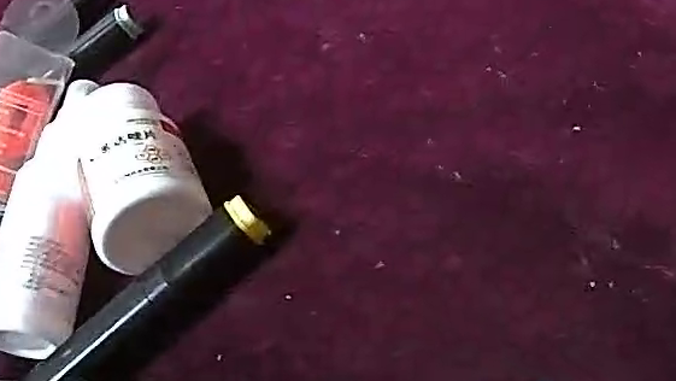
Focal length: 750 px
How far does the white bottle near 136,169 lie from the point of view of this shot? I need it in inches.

8.2 in

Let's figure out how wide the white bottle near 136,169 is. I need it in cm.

3.1 cm

